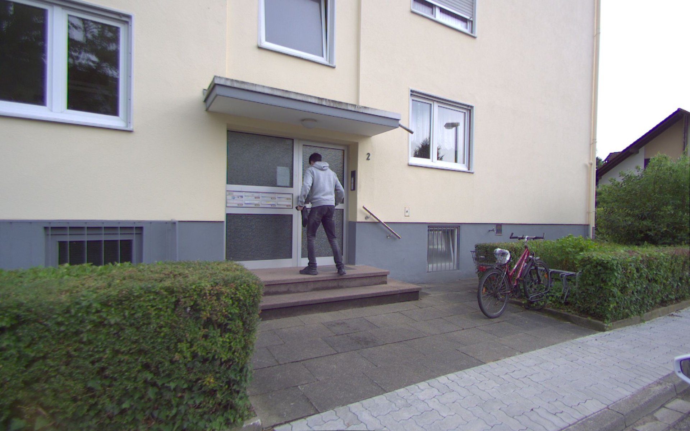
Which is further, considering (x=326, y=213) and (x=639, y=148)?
(x=639, y=148)

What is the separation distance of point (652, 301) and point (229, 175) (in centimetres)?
687

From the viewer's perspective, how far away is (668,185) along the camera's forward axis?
23.9 ft

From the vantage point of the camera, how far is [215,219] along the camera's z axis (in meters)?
4.92

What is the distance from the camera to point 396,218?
21.6ft

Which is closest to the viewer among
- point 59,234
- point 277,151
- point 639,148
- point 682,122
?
point 59,234

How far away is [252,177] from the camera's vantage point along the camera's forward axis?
17.6 feet

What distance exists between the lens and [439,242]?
291 inches

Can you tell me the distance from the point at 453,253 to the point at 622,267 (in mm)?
3126

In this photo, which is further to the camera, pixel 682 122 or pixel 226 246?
pixel 682 122

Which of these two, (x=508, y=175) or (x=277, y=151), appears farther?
(x=508, y=175)

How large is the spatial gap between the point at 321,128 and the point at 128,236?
314 cm

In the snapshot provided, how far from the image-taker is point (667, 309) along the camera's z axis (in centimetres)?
565

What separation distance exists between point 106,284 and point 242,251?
378 cm

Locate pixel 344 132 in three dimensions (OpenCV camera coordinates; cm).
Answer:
(-5, -140, 599)

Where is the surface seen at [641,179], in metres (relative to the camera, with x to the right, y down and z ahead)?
(6.14, -0.77, 7.39)

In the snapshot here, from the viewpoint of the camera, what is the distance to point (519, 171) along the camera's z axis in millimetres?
8485

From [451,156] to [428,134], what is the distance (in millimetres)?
929

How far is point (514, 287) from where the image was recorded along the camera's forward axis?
5.22 meters

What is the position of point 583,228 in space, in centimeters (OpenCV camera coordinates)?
(676, 28, 1014)

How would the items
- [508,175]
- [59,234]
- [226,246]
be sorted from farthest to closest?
[508,175]
[226,246]
[59,234]

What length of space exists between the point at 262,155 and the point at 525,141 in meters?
6.51

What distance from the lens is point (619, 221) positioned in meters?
7.39
